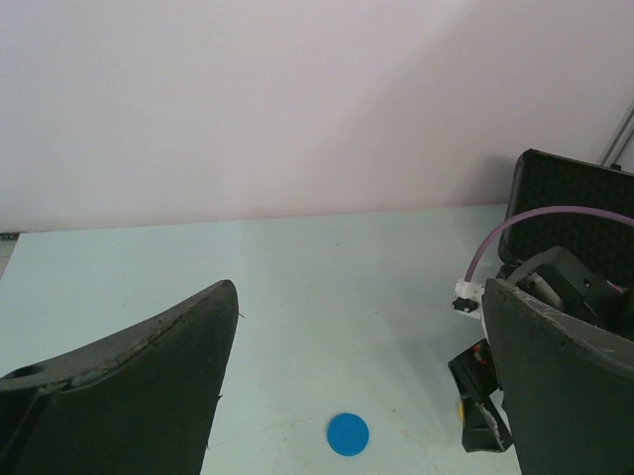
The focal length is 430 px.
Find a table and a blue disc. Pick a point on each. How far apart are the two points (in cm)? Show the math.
Table: pixel (360, 292), depth: about 68.5 cm
Blue disc: pixel (348, 434), depth: about 50.7 cm
Offset in the image plane: about 14.9 cm
Depth offset = 68.5 - 50.7 = 17.8 cm
Total distance = sqrt(offset in the image plane^2 + depth offset^2) = sqrt(14.9^2 + 17.8^2) = 23.2 cm
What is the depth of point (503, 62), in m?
0.713
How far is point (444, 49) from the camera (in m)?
0.669
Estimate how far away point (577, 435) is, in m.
0.085
